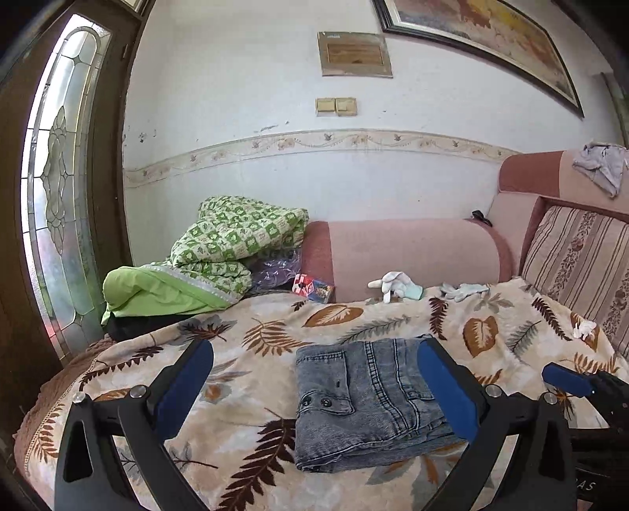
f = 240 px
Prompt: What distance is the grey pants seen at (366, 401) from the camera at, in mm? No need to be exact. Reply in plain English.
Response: The grey pants seen at (366, 401) has a depth from the camera of 265 millimeters.

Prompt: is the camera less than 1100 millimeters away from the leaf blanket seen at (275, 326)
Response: yes

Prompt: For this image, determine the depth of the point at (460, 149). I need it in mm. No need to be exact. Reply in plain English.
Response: The point at (460, 149) has a depth from the camera of 867 millimeters.

